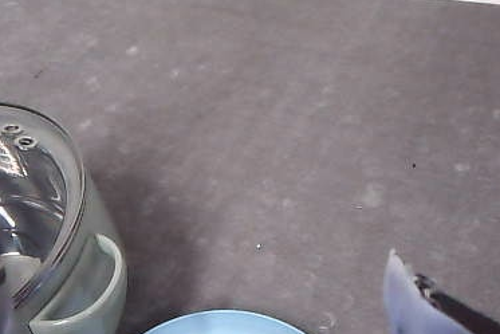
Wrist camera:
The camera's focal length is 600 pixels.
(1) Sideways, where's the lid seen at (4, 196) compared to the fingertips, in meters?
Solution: 0.156 m to the left
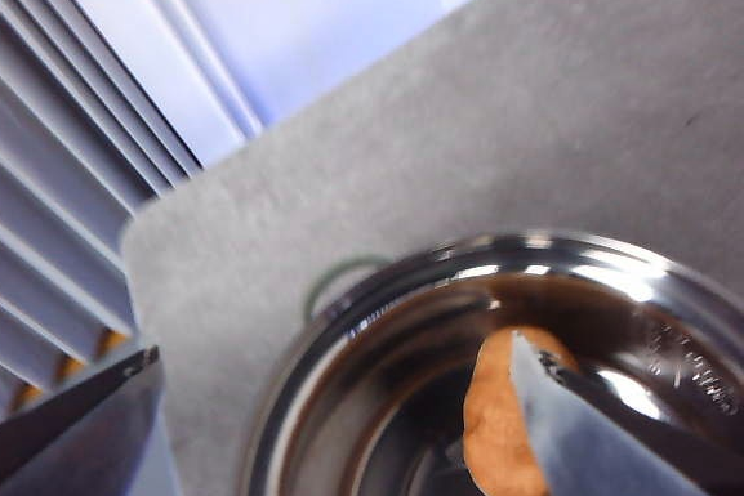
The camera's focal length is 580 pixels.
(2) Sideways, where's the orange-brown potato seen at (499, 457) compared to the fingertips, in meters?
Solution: 0.073 m to the right
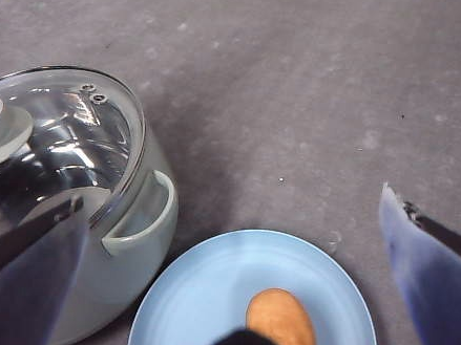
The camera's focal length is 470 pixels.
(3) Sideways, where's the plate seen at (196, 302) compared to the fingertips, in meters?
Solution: 0.035 m to the left
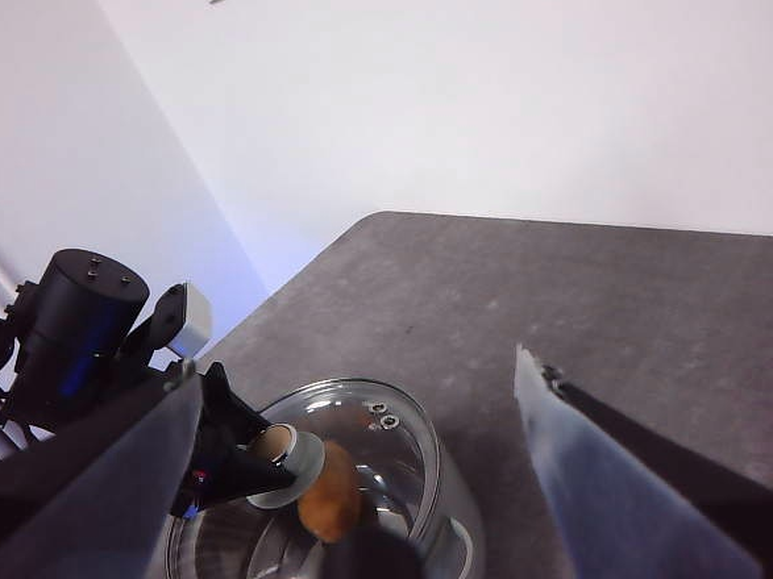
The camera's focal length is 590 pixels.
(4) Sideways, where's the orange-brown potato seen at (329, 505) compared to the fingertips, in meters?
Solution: 0.026 m to the left
